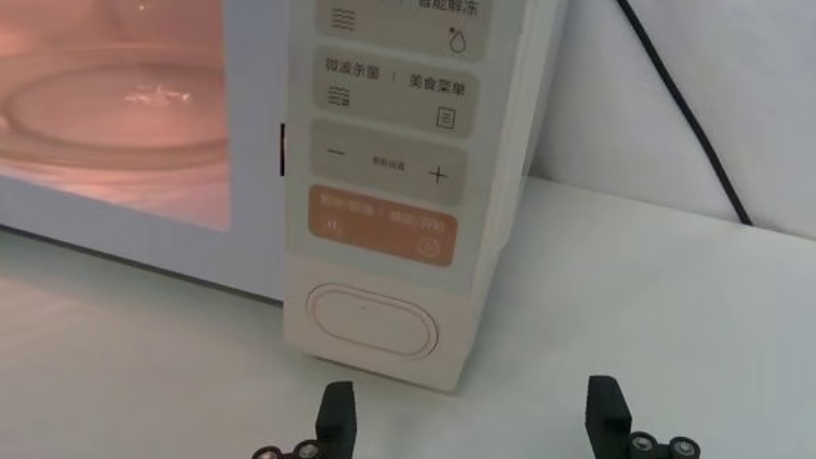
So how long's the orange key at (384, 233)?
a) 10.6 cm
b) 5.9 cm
b
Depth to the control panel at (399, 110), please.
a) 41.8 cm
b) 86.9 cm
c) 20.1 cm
c
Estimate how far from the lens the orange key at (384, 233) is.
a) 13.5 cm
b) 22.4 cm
b
